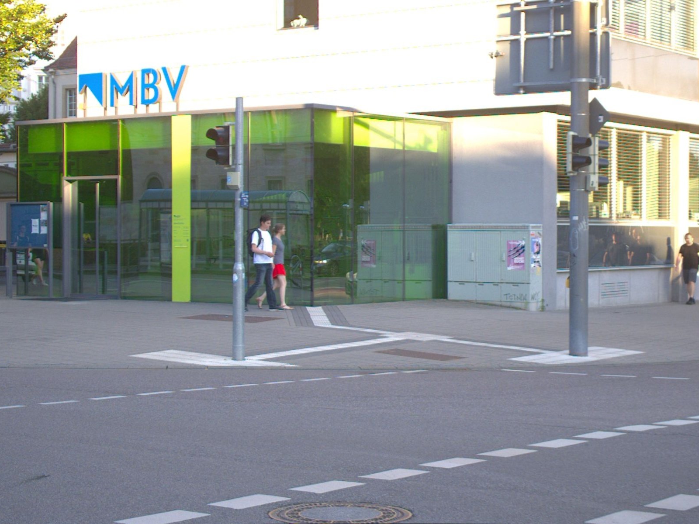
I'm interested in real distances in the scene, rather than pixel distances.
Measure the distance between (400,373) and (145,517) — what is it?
11.1m

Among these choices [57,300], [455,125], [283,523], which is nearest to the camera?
[283,523]

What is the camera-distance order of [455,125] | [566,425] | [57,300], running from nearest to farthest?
[566,425] < [57,300] < [455,125]

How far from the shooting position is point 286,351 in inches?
825

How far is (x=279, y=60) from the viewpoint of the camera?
34684mm

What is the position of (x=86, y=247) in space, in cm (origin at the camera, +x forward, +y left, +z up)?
(3234, 567, 30)

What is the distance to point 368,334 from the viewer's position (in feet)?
76.9

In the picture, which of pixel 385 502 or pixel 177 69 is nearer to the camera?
pixel 385 502

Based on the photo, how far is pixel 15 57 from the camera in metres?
37.6

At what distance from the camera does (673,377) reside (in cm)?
1859

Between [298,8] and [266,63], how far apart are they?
1.50 metres

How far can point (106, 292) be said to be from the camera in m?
32.1

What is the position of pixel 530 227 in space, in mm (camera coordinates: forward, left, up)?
(30489, -3692, 704)

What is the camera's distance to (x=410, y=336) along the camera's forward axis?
23.1m

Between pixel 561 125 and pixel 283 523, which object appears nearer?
pixel 283 523

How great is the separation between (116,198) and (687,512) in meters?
24.7

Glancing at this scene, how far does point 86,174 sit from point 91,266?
2.01m

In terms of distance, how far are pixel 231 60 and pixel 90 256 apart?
6.31 meters

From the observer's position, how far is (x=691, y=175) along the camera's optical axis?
3613 cm

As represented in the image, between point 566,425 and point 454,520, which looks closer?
point 454,520

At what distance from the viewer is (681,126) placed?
3562 centimetres

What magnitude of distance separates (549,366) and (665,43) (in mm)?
15087

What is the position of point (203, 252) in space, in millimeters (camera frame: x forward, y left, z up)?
(30103, 2931, 191)
